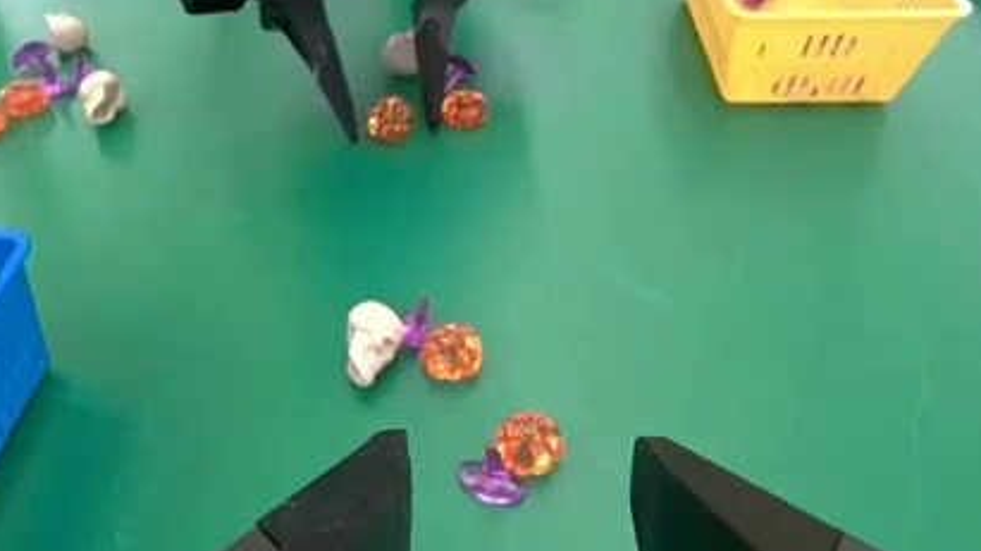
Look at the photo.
In the photo, does the small orange translucent pumpkin trinket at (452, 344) sit to the right or to the left of the fingertips?
A: left
B: right
Answer: A
Would the fingertips undershoot the level of the small orange translucent pumpkin trinket were the gripper moved 0.1 m forward along its axis?
A: Yes
B: No
Answer: A
